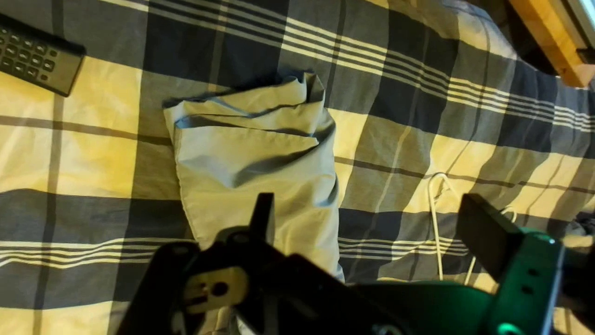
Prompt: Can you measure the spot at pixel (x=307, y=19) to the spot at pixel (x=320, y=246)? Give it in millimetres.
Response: 303

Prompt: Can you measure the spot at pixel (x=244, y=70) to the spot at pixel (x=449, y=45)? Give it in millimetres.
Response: 346

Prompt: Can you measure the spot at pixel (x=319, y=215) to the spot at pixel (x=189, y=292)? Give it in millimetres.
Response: 364

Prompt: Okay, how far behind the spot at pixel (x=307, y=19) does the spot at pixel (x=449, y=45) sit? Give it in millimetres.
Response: 116

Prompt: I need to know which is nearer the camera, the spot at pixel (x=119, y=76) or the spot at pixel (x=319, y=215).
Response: spot at pixel (x=119, y=76)

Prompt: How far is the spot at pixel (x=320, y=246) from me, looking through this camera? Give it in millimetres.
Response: 478

